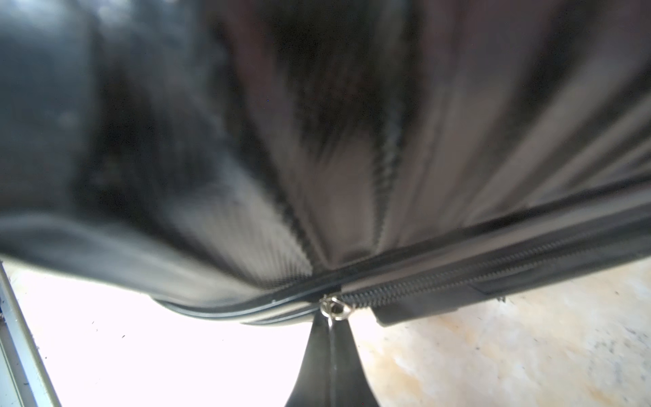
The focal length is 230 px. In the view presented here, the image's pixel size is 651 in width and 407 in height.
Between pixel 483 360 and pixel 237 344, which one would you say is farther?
pixel 237 344

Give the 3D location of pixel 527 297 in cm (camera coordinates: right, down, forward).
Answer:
(16.4, 7.3, 18.4)

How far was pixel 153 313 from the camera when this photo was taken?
21.7cm

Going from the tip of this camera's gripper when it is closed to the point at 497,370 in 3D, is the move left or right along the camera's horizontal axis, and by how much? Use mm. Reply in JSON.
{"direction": "right", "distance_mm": 124}

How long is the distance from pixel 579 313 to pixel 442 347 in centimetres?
10.7

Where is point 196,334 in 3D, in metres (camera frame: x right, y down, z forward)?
(-0.115, 0.111, 0.203)

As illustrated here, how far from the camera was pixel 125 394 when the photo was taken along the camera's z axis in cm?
18.9

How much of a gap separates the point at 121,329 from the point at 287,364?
165 mm

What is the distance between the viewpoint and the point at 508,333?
0.573 ft

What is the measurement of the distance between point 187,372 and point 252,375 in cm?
5.7

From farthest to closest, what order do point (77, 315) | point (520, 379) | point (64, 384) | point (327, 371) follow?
point (77, 315) > point (64, 384) > point (520, 379) > point (327, 371)

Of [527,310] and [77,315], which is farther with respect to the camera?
[77,315]

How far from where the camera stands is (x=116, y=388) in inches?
7.56

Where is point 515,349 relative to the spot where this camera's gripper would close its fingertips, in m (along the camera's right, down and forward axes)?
(0.141, 0.052, 0.074)

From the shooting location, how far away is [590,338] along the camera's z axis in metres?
0.17

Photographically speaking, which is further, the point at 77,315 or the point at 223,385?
the point at 77,315

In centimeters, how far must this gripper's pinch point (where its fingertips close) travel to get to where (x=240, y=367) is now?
13.8

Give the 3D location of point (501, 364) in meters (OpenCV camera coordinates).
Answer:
(0.129, 0.111, 0.166)

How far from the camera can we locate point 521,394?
158 millimetres

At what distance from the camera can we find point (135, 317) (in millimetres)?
217

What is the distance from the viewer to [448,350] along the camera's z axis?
6.87 inches

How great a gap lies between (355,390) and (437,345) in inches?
5.95

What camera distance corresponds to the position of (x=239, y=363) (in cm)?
18.8

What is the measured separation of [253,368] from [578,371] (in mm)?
237

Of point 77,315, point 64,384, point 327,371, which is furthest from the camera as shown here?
point 77,315

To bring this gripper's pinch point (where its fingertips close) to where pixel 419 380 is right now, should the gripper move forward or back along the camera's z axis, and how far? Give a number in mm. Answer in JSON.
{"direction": "forward", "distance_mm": 73}

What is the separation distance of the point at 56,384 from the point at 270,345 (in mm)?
194
